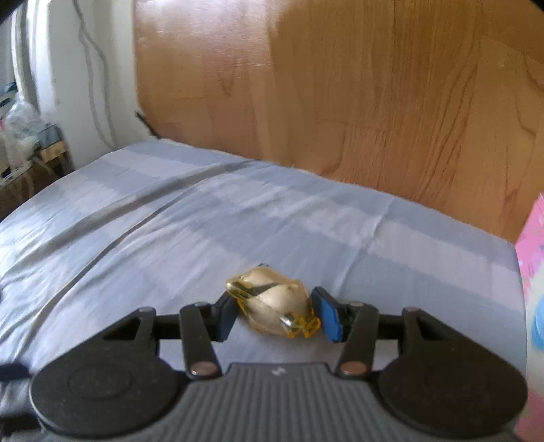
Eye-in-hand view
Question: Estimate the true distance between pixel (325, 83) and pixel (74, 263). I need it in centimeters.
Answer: about 33.2 cm

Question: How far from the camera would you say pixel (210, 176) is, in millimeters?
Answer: about 323 mm

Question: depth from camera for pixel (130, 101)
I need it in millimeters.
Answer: about 456 mm

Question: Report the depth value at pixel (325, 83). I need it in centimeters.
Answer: about 24.3 cm

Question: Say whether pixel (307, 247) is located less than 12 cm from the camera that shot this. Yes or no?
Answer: no

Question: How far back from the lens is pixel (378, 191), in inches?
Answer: about 11.4 in

